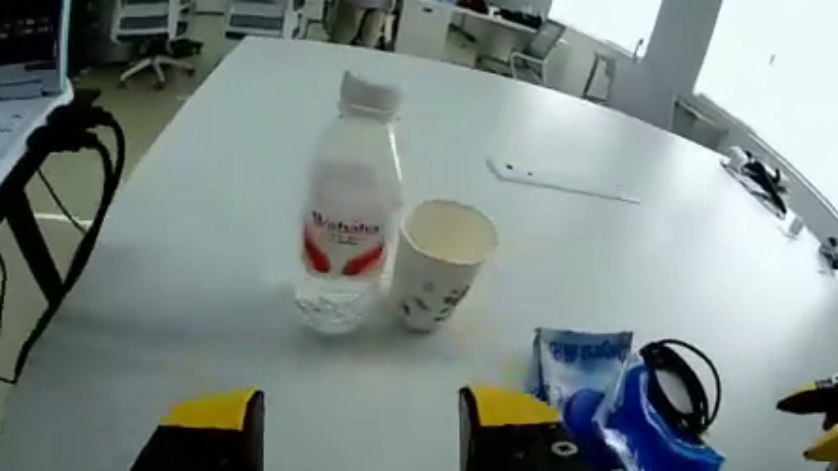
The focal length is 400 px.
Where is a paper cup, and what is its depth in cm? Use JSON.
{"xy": [437, 264], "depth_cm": 23.4}
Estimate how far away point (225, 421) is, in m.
0.087
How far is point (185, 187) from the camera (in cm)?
37.5
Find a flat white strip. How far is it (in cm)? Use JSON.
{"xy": [560, 181], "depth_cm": 54.0}
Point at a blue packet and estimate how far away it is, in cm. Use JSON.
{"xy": [592, 398], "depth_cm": 23.5}
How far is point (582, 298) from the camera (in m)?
0.343
